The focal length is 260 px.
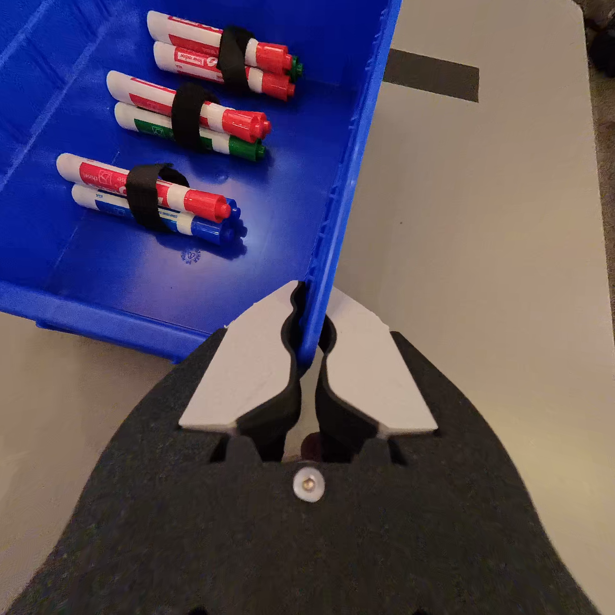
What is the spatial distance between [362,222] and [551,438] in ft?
0.691

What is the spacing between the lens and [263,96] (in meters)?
0.234

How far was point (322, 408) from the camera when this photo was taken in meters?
0.073

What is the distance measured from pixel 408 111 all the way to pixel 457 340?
222 millimetres

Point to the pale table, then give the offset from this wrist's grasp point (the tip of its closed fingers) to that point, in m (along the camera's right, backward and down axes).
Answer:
(465,233), offset (0.135, -0.078, -0.053)

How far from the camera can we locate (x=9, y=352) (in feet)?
0.589

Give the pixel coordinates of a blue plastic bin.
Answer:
(359,149)

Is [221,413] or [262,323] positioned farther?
[262,323]

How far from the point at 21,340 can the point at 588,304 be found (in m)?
0.431

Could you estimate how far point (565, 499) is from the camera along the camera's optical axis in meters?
0.174

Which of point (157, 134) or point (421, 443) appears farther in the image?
point (157, 134)

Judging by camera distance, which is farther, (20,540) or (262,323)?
(20,540)

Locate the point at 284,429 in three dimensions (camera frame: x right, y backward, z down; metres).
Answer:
(-0.007, -0.074, 0.035)

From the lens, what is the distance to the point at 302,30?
212mm

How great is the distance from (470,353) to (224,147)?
25.0 cm

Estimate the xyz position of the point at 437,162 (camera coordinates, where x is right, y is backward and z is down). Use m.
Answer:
(0.119, -0.237, -0.134)

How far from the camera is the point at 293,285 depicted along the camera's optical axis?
0.118 meters

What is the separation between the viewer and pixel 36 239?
17.5 cm

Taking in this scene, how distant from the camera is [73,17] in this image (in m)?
0.168
